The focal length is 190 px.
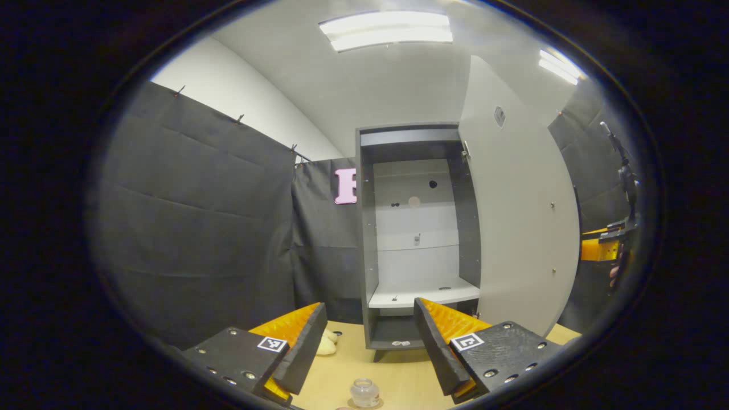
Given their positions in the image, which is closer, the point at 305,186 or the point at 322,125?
the point at 305,186

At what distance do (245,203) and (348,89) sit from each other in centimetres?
188.6

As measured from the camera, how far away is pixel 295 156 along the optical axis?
1.483 meters

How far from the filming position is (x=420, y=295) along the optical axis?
1.779 ft

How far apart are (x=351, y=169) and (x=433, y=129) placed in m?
0.902

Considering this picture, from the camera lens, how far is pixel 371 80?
5.243 ft

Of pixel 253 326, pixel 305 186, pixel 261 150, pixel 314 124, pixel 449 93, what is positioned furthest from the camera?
pixel 314 124

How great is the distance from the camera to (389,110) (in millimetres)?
2199

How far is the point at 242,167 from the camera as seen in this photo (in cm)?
95.3

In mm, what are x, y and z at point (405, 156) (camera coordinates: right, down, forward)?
(187, -264, 764)

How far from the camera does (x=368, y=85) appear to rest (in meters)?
1.691

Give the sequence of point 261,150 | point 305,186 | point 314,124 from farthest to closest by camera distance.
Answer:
1. point 314,124
2. point 305,186
3. point 261,150

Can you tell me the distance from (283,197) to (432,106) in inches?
89.74

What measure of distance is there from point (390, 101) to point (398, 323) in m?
2.565

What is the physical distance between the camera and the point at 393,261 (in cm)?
77.7

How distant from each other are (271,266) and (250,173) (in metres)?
0.702

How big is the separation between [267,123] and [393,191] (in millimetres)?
1555

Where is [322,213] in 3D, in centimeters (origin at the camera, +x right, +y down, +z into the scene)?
(-29.2, 4.2, 127.1)

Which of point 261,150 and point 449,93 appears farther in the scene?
point 449,93

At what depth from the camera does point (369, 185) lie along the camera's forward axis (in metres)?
0.707

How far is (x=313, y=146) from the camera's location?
234.9cm

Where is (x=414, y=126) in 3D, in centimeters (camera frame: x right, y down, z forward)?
(18.5, -33.5, 57.9)

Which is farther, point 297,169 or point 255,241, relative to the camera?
point 297,169
